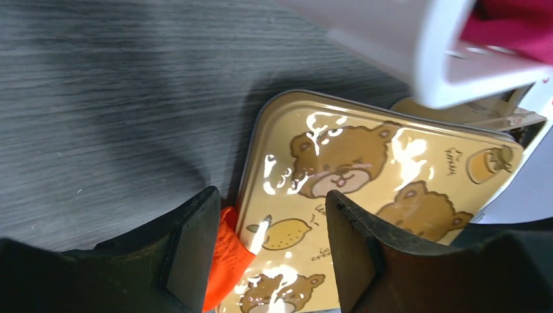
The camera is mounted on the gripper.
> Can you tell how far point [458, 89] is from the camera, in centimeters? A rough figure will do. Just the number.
6
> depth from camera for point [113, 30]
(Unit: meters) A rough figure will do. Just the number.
0.09
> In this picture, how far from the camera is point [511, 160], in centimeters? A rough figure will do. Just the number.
18
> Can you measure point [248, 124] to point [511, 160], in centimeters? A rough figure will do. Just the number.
17
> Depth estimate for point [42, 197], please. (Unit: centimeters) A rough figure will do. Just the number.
11
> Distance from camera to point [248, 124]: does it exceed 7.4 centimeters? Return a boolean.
true
